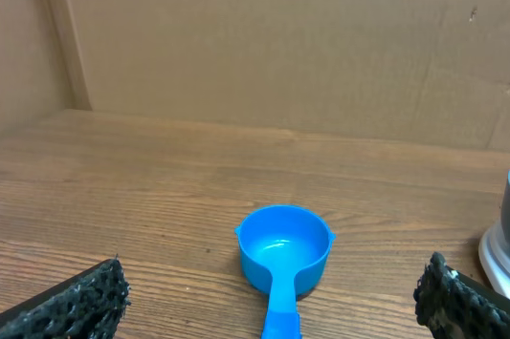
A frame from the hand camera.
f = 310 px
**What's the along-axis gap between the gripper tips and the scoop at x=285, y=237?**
198 millimetres along the approach axis.

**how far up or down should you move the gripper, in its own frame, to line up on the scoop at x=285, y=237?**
You'd move 143 millimetres down.

